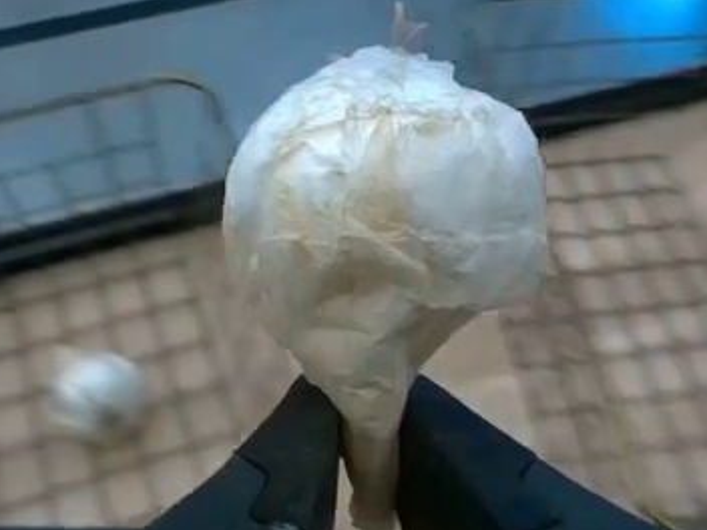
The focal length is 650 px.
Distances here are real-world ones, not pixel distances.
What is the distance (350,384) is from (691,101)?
20.43 inches

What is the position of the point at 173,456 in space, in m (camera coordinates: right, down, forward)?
(-0.101, 0.107, 0.351)

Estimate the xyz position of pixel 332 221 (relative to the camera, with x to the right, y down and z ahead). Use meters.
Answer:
(-0.003, -0.006, 0.085)

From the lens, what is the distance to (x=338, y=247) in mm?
85

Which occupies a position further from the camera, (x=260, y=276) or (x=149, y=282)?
(x=149, y=282)

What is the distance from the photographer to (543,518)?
0.204 ft

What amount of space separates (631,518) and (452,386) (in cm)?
32.6

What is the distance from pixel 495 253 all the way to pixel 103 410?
0.305 meters

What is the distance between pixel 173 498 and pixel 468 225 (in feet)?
0.999

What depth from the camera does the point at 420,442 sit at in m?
0.086

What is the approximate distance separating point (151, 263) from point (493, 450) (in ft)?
1.188

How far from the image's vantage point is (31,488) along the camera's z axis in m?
0.331

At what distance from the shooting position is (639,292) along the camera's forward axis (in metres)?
0.437

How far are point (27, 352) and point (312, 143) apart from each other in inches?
13.57

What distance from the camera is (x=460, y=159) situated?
88mm

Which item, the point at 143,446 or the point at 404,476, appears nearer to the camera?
the point at 404,476

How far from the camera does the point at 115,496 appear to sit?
334 mm

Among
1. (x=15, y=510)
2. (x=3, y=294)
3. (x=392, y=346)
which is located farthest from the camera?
(x=3, y=294)

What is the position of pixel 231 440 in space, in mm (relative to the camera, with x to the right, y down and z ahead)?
(-70, 100, 362)

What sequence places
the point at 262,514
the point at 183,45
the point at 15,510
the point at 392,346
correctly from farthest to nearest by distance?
1. the point at 183,45
2. the point at 15,510
3. the point at 392,346
4. the point at 262,514

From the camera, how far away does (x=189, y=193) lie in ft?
1.384

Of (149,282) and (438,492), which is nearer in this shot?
(438,492)

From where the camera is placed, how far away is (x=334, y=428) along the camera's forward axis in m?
0.085
